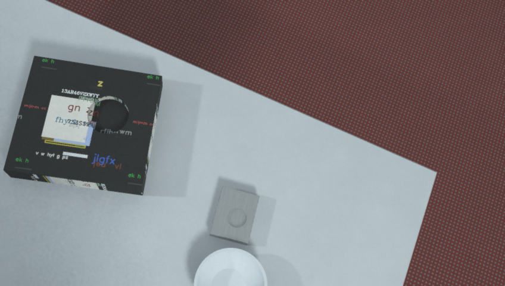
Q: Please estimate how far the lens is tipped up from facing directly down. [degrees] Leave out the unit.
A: 20
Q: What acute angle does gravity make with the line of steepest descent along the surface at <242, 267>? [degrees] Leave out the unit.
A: 48
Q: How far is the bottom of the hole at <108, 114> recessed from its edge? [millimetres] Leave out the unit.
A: 9
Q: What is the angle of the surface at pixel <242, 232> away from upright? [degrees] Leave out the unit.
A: 90
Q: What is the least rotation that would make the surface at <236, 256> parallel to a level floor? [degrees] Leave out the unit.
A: 55
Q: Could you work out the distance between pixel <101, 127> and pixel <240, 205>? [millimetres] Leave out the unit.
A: 197
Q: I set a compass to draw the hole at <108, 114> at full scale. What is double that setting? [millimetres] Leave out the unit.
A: 50
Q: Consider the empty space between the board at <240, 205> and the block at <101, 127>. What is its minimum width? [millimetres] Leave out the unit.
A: 93
